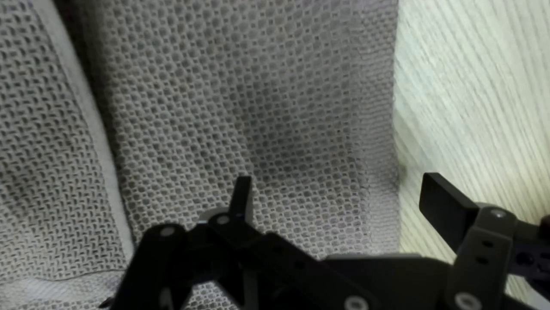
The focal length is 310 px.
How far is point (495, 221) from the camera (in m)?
0.11
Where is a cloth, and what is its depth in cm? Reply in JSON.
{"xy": [241, 85], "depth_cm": 15.3}
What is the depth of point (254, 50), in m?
0.15
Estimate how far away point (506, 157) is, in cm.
16.8
